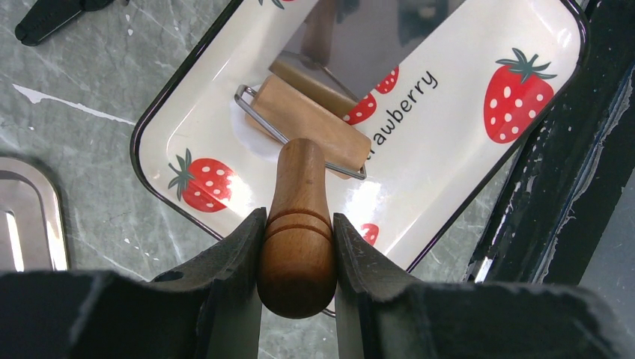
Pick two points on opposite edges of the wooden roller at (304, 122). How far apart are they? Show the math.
Real size: about 9.4 cm
Endpoints: (258, 91), (364, 162)
Size in pixels = sqrt((364 - 258)^2 + (162 - 91)^2) = 128 px
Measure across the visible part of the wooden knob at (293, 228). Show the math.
Real size: about 2.4 cm
Endpoints: (265, 230), (330, 226)
Size in pixels = sqrt((330 - 265)^2 + (230 - 226)^2) = 65 px
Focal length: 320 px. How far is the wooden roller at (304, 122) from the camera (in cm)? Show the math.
Distance from the camera = focal length * real size / size in pixels = 320 * 9.4 / 128 = 23.5 cm
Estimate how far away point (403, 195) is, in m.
0.305
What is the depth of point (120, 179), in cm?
27.2
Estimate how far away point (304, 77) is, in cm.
26.0
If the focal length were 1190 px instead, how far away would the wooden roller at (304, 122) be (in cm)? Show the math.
Distance from the camera = focal length * real size / size in pixels = 1190 * 9.4 / 128 = 87.4 cm
